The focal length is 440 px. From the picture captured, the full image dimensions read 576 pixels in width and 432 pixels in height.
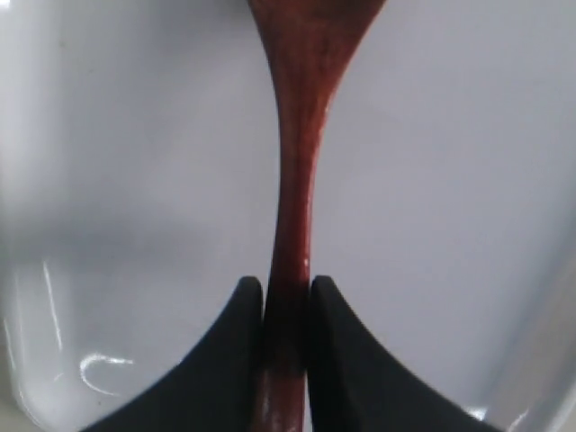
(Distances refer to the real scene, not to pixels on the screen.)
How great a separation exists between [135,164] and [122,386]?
0.090m

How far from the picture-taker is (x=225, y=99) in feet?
0.398

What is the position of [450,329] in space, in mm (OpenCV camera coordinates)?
(56, 46, 154)

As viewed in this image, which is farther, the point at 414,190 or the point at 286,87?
the point at 414,190

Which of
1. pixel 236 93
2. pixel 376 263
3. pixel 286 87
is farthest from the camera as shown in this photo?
pixel 376 263

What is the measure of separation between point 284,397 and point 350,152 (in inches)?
2.61

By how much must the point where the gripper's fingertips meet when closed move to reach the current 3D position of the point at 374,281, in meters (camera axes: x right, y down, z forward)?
(0.029, -0.004, 0.026)

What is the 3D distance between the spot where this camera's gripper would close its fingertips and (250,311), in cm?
2.5

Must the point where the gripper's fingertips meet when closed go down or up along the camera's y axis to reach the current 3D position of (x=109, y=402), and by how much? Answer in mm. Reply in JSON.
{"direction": "down", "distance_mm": 46}

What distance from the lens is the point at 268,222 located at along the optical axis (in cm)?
13.7

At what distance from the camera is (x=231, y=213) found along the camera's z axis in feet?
0.447

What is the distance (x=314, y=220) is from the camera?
136mm

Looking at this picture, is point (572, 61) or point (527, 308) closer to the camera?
point (572, 61)

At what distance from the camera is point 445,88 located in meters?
0.119

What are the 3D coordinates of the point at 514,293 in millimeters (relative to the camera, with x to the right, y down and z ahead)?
(75, 32, 147)

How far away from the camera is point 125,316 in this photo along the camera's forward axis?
0.504 ft

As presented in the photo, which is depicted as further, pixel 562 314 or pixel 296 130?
pixel 562 314

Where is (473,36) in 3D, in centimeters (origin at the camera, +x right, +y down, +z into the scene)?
(4.7, -4.1, 11.4)

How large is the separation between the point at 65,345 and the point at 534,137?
166 millimetres

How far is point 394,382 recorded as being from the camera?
0.073m

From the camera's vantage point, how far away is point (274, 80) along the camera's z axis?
97 millimetres

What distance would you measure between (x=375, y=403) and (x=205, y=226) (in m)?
0.084

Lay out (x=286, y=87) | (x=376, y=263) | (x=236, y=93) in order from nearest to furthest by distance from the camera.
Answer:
(x=286, y=87)
(x=236, y=93)
(x=376, y=263)

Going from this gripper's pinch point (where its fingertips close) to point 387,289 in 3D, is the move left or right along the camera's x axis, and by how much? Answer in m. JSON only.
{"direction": "right", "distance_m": 0.034}

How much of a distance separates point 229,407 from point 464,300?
0.108 meters

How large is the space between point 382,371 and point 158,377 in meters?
0.115

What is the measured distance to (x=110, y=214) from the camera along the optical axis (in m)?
0.137
